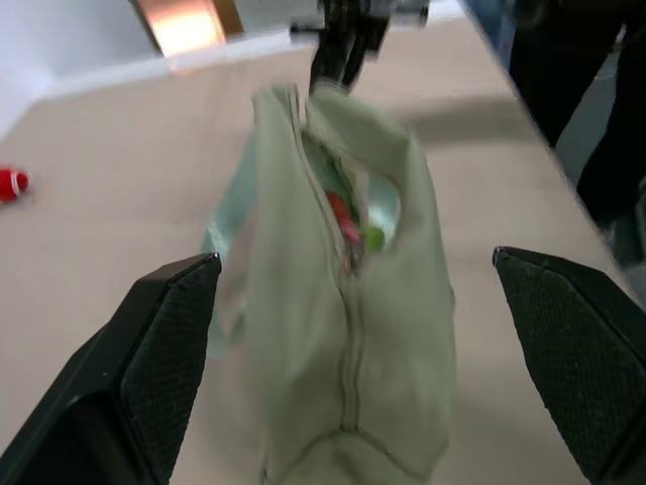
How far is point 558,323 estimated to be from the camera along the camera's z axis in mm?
76

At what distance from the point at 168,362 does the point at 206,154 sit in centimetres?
45.9

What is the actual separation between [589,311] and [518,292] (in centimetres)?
2.4

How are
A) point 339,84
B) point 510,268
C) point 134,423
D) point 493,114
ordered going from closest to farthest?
1. point 134,423
2. point 510,268
3. point 339,84
4. point 493,114

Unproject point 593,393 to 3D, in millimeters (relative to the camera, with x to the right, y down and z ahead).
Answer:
(46, 26, 67)

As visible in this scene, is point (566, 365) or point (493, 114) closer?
point (566, 365)

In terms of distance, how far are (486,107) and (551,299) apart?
1.418 feet

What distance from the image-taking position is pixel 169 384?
0.231 feet

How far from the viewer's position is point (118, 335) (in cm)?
6.4

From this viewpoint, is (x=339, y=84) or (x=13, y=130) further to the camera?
(x=13, y=130)

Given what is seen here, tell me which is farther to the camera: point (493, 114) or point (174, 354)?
point (493, 114)

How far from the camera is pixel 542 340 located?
0.270ft

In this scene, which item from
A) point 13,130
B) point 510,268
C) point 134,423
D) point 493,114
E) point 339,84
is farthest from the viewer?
point 13,130

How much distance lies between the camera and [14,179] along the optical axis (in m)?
0.486

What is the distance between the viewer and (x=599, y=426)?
66 millimetres

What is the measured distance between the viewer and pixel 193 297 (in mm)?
84

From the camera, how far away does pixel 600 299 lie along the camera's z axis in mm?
68

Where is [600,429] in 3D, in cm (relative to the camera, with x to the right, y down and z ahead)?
(4.6, 3.2, 6.6)

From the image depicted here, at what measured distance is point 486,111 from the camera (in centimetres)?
44.7

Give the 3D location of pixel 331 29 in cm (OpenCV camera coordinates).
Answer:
(0.5, -16.5, 30.7)

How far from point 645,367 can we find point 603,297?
1.4cm

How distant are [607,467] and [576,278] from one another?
0.032 metres

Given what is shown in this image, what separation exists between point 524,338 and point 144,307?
81mm
